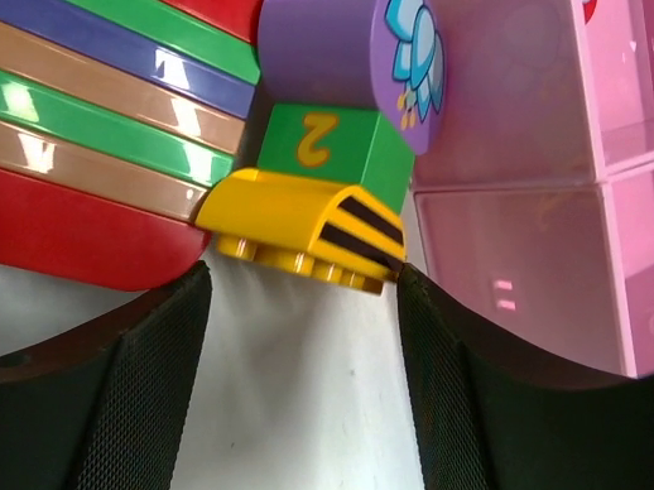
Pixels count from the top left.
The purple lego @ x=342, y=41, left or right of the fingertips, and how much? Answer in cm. right: 1.1
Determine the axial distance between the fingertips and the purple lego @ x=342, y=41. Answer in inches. 0.9
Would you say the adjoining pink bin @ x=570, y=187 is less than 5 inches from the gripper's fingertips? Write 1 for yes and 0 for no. 1
